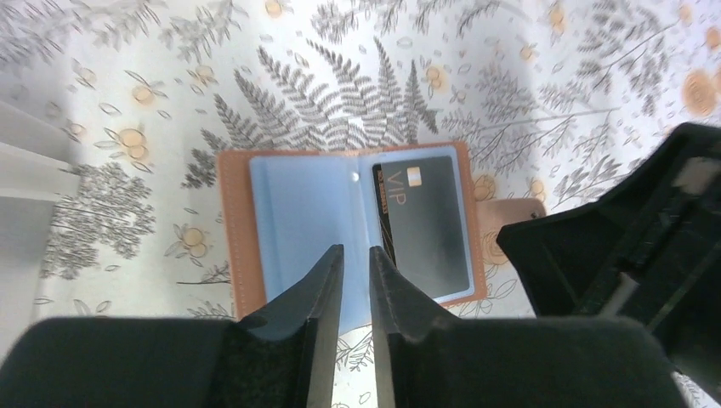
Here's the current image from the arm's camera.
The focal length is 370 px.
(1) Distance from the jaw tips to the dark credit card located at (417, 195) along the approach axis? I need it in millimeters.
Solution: Approximately 66 millimeters.
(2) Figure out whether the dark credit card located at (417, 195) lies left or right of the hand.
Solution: Right.
